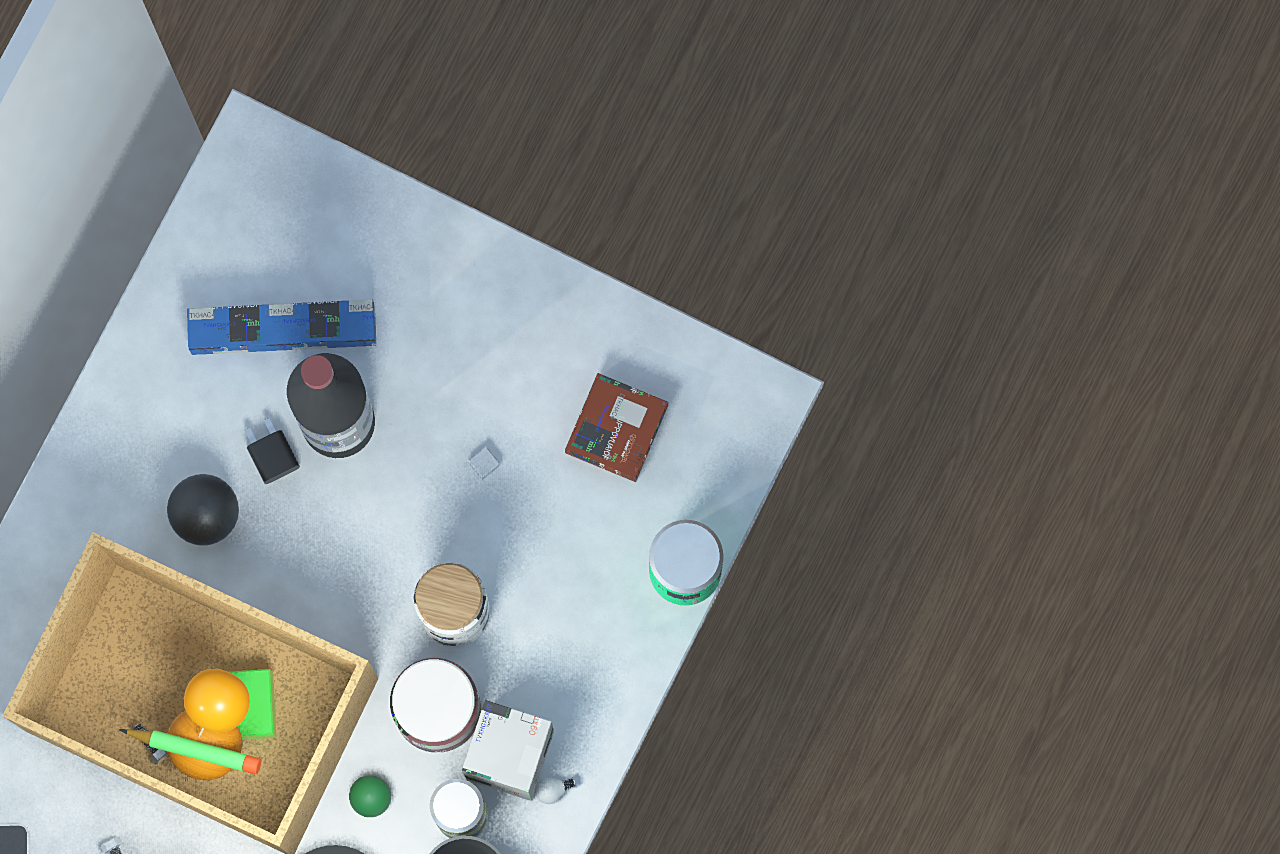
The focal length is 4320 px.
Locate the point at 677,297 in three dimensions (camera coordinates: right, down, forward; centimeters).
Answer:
(4.4, -15.2, 506.9)

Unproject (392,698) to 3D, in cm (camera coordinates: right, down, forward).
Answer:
(-24.6, 26.9, 428.9)

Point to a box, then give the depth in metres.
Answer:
[281, 327], 4.411 metres

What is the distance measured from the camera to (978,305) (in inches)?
199.50

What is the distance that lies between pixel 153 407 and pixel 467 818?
1.835 feet

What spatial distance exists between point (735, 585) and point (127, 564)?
0.927 m

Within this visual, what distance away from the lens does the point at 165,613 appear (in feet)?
14.432

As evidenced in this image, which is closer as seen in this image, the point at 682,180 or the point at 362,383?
the point at 362,383

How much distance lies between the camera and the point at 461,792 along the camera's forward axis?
4.239 metres

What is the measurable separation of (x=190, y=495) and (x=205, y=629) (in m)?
0.145

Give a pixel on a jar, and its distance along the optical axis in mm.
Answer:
(435, 705), 4286 mm

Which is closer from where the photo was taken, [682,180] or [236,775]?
[236,775]

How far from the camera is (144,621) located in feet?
14.427

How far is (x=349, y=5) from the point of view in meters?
5.125

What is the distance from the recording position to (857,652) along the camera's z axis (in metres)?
5.001

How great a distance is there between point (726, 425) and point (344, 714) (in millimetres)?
513

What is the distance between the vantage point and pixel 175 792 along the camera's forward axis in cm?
420.3

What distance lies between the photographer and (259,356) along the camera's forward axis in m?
4.445
